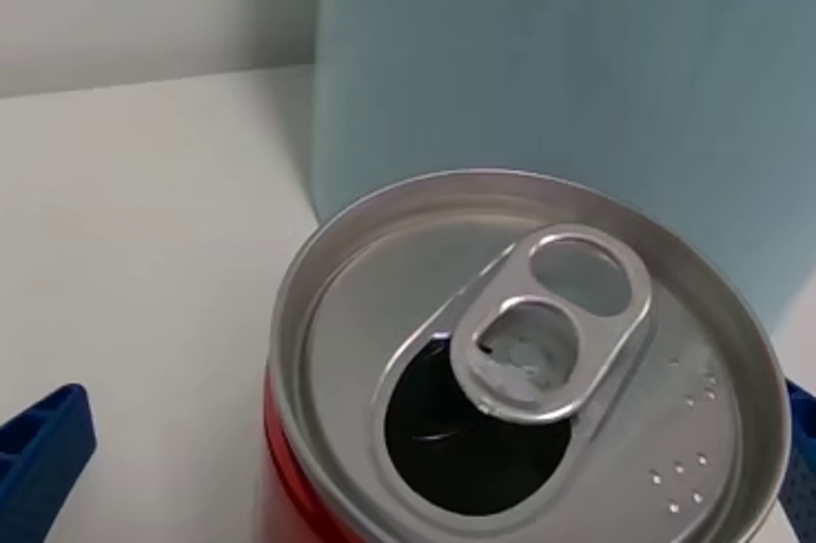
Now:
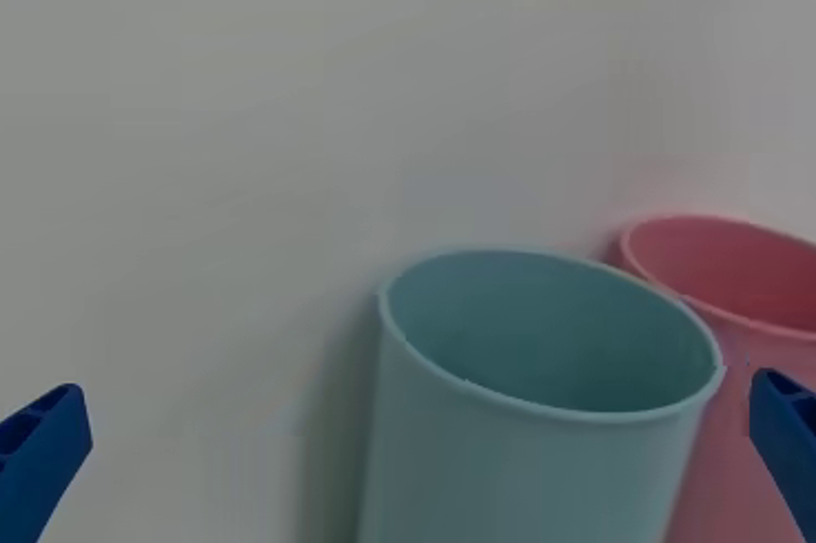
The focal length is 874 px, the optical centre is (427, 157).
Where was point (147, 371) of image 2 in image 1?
out of view
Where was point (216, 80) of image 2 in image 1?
out of view
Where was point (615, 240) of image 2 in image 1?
out of view
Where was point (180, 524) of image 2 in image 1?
out of view
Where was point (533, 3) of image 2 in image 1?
out of view
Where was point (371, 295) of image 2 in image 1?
out of view
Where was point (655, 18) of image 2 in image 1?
out of view
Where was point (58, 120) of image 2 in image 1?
out of view
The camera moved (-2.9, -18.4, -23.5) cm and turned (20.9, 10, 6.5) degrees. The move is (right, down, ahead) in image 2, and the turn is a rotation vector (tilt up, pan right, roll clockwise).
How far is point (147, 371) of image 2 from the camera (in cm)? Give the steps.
Same point in image 1: out of view, so can't triangulate
Depth ≈ 40.2 cm
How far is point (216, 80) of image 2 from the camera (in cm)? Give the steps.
Same point in image 1: out of view, so can't triangulate
Depth ≈ 37.8 cm
